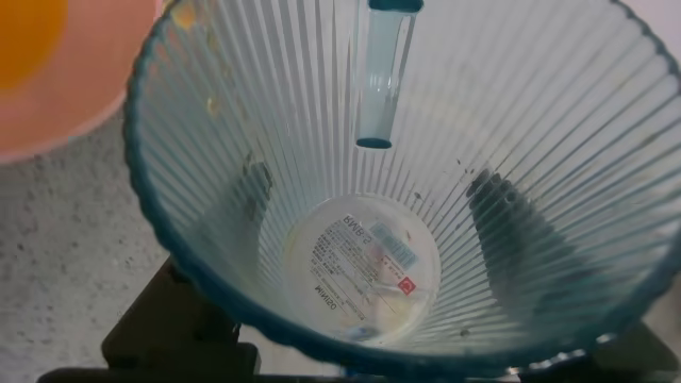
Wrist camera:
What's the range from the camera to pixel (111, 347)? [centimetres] Approximately 6.5cm
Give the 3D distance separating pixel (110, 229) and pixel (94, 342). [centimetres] Approximately 6.6cm
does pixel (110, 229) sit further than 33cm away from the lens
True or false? False
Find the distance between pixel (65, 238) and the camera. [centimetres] Approximately 17.9cm
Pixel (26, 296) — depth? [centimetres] Approximately 16.5cm
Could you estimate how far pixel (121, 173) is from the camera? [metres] Approximately 0.207m
